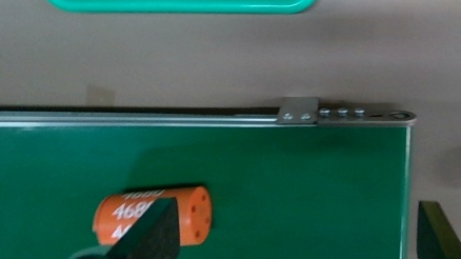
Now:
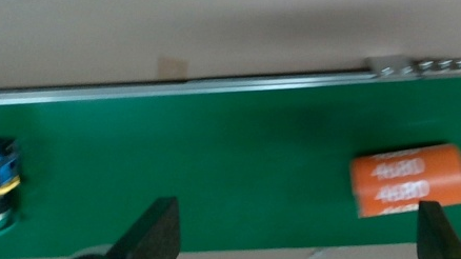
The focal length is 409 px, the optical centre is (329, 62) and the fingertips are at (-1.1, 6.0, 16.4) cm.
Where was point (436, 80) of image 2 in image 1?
[332, 128]
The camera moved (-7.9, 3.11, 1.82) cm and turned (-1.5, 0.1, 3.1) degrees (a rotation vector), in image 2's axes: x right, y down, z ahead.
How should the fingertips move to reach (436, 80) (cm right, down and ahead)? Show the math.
Same point in image 1: (332, 128)
Lens distortion: small
Corrected for the turn = (332, 128) rotated by (1.5, -0.1, -3.1) degrees = (335, 117)
Disparity in x = 335 - 436 = -101 px
Pixels from centre = 335 - 329 = 6 px
Depth = (focal length * move right - pixels from centre * move ahead) / disparity = (409 * (-7.9) - 6 * 1.82) / (-101) = (-3231.1 - 10.92) / (-101) = -3242.02 / (-101) = 32.1 cm
Right of the camera = (x - centre x) * depth / focal length = (436 - 329) * 32.1 / 409 = 8.4 cm
Down from the camera = (y - centre y) * depth / focal length = (80 - 62) * 32.1 / 409 = 1.4 cm
Offset = (right, down, depth) - fingertips = (8.4, 1.4, 32.1) - (-1.1, 6.0, 16.4) = (9.5, -4.6, 15.7) cm
Is that point where the fingertips would close? no
